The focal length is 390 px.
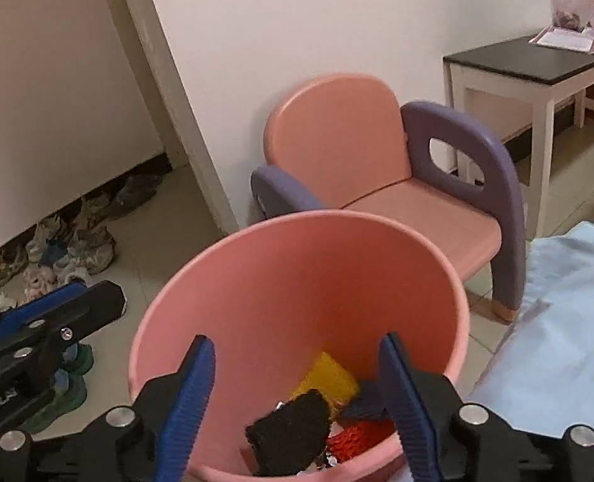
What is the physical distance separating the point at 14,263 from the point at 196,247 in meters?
1.065

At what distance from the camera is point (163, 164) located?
1871 millimetres

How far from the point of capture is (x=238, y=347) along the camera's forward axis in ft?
1.112

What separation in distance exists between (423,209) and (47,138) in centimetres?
170.1

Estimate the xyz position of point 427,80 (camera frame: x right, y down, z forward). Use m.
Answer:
(0.327, -0.406, 0.874)

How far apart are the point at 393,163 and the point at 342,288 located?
508 mm

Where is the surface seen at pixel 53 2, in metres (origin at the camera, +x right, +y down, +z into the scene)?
(-1.087, -1.071, 1.224)

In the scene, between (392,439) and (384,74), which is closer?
(392,439)

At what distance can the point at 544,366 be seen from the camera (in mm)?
186

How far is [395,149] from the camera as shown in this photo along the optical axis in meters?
0.762

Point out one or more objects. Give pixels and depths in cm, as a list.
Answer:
- pink bucket (302,259): 33.5 cm
- black scrap (290,432): 34.7 cm
- light blue cloth (585,322): 19.6 cm

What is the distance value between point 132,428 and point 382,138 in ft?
2.427

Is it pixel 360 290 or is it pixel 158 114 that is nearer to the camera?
pixel 360 290

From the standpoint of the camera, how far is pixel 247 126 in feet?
2.355

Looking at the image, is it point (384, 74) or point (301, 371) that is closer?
point (301, 371)

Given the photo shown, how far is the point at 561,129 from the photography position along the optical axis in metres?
1.300

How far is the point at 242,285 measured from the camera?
0.332m

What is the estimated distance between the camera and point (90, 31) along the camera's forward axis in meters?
1.388
